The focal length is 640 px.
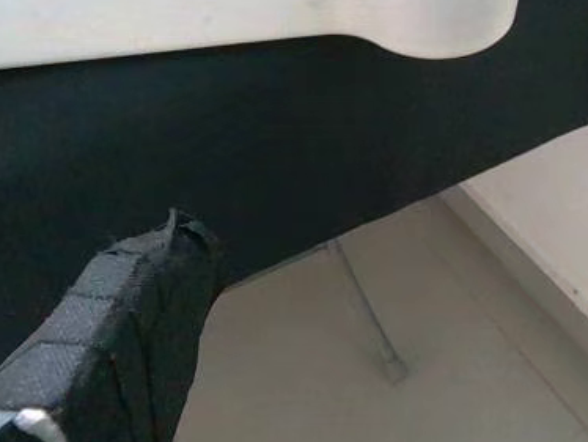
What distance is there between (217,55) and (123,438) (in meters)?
0.178

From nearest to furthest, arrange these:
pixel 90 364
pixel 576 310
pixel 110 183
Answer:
1. pixel 90 364
2. pixel 110 183
3. pixel 576 310

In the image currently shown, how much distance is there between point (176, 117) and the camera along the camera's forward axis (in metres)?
0.241

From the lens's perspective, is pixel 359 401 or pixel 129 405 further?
pixel 359 401

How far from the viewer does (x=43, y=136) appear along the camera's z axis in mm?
234

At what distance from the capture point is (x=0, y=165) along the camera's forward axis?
0.236m

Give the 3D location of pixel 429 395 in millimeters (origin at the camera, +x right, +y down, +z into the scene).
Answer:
(184, 234, 862)

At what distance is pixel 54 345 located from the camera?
72 mm

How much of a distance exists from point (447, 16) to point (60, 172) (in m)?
0.148

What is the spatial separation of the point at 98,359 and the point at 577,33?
0.949 ft

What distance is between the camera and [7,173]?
0.238 metres

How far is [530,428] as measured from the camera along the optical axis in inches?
32.49

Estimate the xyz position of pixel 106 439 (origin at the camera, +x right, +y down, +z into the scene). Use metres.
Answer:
(-0.020, 0.023, 0.073)

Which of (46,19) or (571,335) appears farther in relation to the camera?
(571,335)

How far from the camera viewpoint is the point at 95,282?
81 millimetres

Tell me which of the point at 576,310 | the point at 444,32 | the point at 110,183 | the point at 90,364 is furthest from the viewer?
the point at 576,310

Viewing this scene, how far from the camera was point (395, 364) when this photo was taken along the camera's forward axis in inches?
35.12

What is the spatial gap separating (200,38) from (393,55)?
77 mm

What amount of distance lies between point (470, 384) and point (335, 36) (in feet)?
2.385

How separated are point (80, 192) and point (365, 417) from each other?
0.688m

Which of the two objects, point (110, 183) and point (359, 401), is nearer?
point (110, 183)

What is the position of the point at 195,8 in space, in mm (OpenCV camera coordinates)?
(-33, -71, 213)

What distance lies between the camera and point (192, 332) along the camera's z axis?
0.097m
